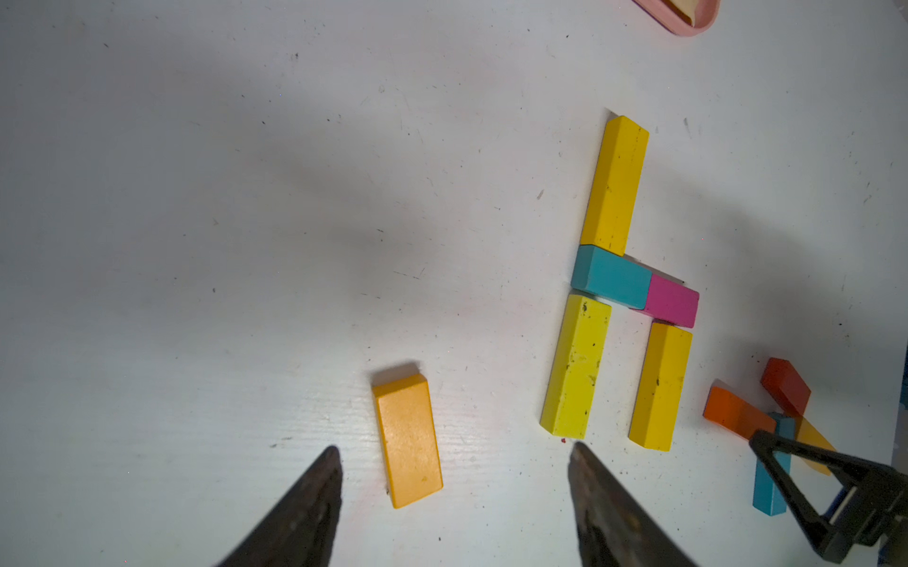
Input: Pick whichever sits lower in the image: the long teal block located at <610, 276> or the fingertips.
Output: The fingertips are lower in the image.
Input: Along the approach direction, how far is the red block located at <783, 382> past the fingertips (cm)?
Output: It's 16.8 cm.
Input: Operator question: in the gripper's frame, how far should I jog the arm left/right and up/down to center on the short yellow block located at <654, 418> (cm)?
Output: You'd move 15.3 cm to the right and 10.9 cm down.
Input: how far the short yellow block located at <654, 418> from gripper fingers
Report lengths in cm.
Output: 21.6 cm from the fingertips.
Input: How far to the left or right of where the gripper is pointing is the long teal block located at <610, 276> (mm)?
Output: From here, 109 mm to the right.
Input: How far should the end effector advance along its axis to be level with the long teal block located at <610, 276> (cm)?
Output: 13.4 cm more.
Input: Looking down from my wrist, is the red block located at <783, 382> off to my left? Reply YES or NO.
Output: NO
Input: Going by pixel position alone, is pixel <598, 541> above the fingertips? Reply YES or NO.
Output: NO.
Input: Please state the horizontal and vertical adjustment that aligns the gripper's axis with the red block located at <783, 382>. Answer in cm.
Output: The in-plane displacement from the gripper axis to the red block located at <783, 382> amounts to 32.1 cm to the right and 13.5 cm down.
